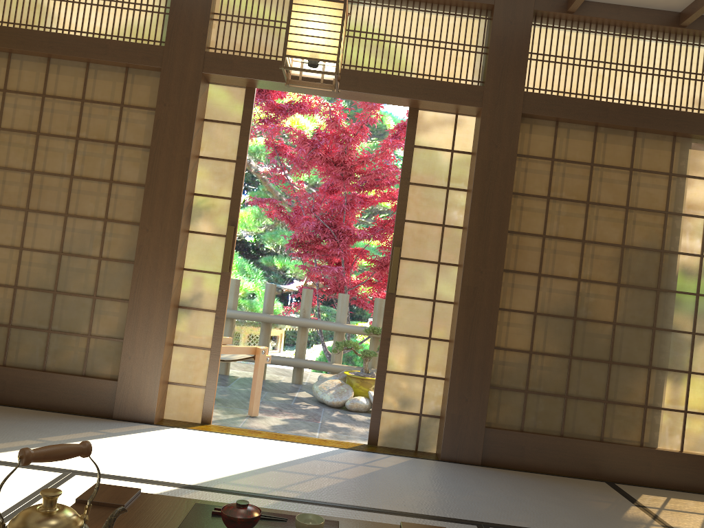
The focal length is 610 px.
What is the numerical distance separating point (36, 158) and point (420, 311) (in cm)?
268

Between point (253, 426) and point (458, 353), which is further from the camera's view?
point (253, 426)

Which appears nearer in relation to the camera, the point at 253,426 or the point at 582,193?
the point at 582,193

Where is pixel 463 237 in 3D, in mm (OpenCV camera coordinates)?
(720, -172, 3954)

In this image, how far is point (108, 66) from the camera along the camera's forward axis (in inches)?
156

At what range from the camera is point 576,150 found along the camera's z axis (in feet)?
12.9

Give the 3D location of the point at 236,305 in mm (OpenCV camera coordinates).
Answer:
(-1253, 450, 6597)

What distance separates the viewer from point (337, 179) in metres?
6.62

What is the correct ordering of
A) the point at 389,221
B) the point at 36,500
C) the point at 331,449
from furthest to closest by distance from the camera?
the point at 389,221 > the point at 331,449 > the point at 36,500

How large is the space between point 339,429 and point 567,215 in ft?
7.58

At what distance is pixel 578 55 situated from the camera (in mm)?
3964

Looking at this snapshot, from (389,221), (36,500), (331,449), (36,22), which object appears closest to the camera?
(36,500)

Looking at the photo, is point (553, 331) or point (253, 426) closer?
point (553, 331)

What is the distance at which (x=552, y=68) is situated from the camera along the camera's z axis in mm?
3961

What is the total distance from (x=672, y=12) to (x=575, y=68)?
2.25ft

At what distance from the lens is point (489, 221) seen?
3828 mm

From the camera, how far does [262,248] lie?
10.0 metres

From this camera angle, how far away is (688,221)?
3925 millimetres

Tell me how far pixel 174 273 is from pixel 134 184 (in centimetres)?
65

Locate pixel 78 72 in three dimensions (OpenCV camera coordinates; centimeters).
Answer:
(-178, -124, 395)

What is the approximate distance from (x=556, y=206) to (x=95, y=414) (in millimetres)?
3212

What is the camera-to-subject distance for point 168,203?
3.83 metres

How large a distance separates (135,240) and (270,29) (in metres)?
1.62
